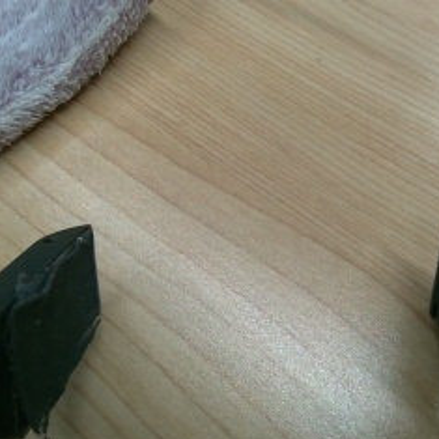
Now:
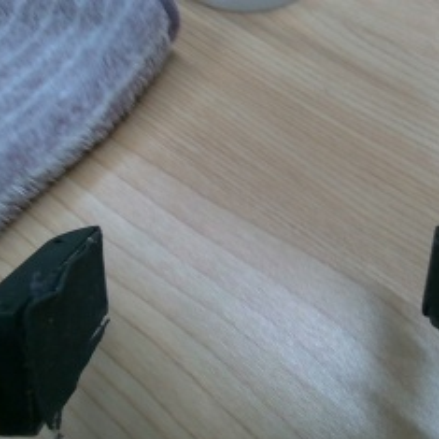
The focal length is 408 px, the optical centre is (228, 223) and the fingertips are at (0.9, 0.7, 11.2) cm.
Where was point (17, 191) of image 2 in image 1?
out of view
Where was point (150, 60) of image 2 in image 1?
[125, 15]
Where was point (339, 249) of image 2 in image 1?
[332, 227]
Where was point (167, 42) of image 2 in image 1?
out of view
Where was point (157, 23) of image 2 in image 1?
out of view
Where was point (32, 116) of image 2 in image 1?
out of view
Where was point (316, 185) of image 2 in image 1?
[307, 158]
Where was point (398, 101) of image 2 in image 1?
[396, 74]
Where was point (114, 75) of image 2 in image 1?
[83, 27]
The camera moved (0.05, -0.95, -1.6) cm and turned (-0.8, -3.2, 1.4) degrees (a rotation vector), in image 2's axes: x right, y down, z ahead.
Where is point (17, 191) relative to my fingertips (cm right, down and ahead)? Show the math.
In image 1: out of view, so can't triangulate
Depth: about 13.4 cm
Right of the camera = (x - centre x) * depth / focal length = (17 - 228) * 13.4 / 408 = -6.9 cm
Down from the camera = (y - centre y) * depth / focal length = (191 - 223) * 13.4 / 408 = -1.1 cm
Offset = (right, down, depth) - fingertips = (-6.9, -1.1, 13.4) - (0.9, 0.7, 11.2) = (-7.8, -1.8, 2.2) cm
Between the fingers? no
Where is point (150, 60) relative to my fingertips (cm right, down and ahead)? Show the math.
In image 1: (125, 15)
Lens distortion: small
With the camera's turn undone = (125, 15) rotated by (0.8, 3.2, -1.4) degrees = (143, 13)
Parallax in y = 13 - 60 = -47 px
Pixels from centre = 13 - 223 = -210 px
Depth = (focal length * move down - pixels from centre * move ahead) / parallax = (408 * (-0.95) - (-210) * (-1.6)) / (-47) = (-387.6 - 336) / (-47) = -723.6 / (-47) = 15.4 cm
Right of the camera = (x - centre x) * depth / focal length = (150 - 228) * 15.4 / 408 = -2.9 cm
Down from the camera = (y - centre y) * depth / focal length = (60 - 223) * 15.4 / 408 = -6.2 cm
Offset = (right, down, depth) - fingertips = (-2.9, -6.2, 15.4) - (0.9, 0.7, 11.2) = (-3.8, -6.9, 4.2) cm
Between the fingers? no
